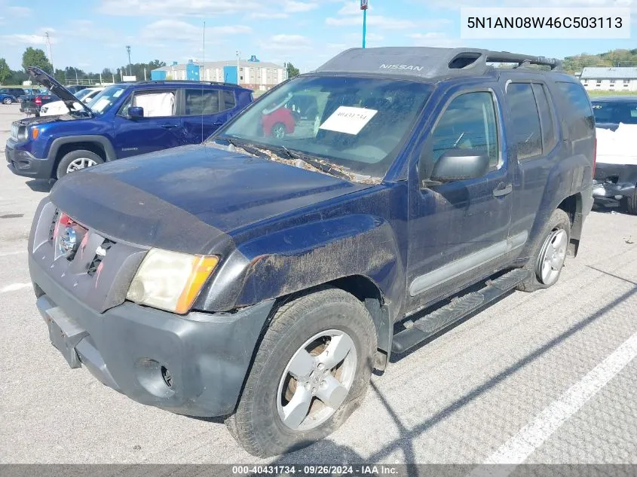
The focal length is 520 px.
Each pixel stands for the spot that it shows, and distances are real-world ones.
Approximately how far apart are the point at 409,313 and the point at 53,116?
26.1 ft

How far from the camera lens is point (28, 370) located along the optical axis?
10.8 ft

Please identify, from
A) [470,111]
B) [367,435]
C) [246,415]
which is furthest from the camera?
[470,111]

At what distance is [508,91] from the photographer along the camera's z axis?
3867 mm

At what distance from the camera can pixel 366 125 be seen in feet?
10.6

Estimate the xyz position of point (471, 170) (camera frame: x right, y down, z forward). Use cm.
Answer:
(85, -38, 291)

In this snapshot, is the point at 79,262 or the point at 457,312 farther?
the point at 457,312

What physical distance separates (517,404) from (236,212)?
208 cm

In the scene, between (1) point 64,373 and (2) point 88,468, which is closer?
(2) point 88,468

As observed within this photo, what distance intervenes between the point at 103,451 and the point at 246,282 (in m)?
1.27

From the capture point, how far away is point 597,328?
4.23 m

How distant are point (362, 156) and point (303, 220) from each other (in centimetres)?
82

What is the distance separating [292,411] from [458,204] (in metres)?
1.62

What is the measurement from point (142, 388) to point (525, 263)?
3396 millimetres

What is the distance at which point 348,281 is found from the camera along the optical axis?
2.82 m

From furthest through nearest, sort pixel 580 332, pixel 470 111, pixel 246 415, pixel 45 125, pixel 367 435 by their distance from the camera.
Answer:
pixel 45 125
pixel 580 332
pixel 470 111
pixel 367 435
pixel 246 415

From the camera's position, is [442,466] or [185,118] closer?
[442,466]

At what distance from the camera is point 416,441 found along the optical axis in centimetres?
280

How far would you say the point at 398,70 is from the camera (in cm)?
356

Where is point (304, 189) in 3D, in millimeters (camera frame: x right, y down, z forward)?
(-74, -254, 2711)

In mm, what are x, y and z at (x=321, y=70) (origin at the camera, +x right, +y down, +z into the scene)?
(23, -1294, 4031)

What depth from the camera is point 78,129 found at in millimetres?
8305

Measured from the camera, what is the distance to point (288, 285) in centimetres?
229
